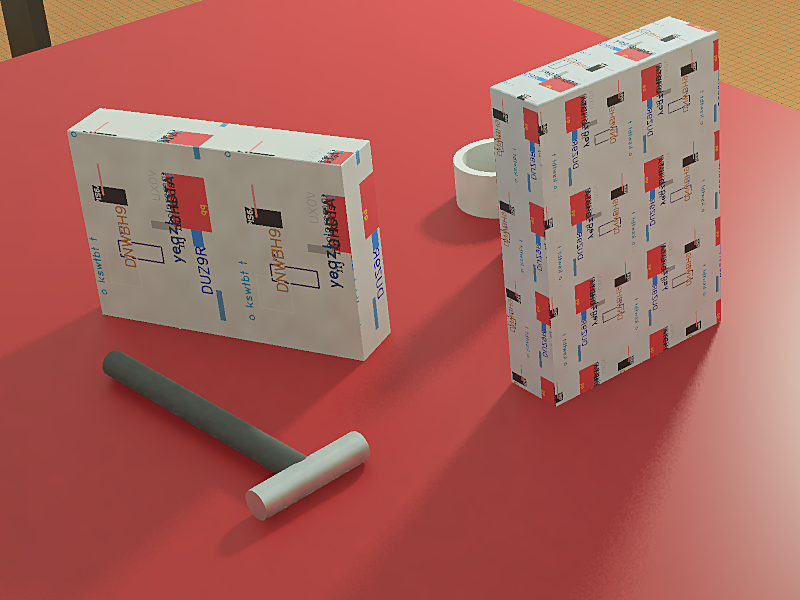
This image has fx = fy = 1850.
Q1. Give me the range from the camera to the hammer near (245, 439). Use centimetres.
A1. about 154 centimeters

Q2. Give me the range from the camera to the box near (609, 205). Use centimetres.
A2. about 153 centimeters

Q3. Give me the range from the camera to the point at (328, 353). Use centimetres.
A3. about 169 centimeters

Q4. Give me the range from the camera to the point at (680, 317). Use centimetres.
A4. about 164 centimeters

Q5. Give me the range from the camera to the point at (285, 155). Use centimetres.
A5. about 161 centimeters

